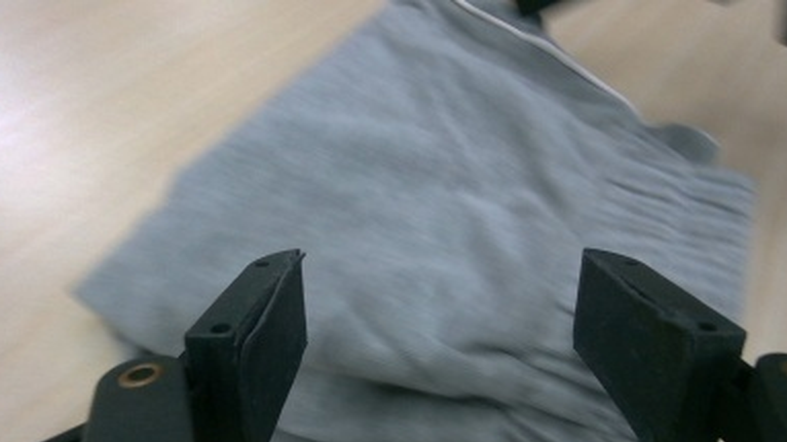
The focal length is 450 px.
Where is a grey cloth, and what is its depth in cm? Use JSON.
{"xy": [455, 206], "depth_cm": 18.3}
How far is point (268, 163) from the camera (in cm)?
18.3
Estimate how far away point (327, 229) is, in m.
0.171
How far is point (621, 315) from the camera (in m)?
0.078
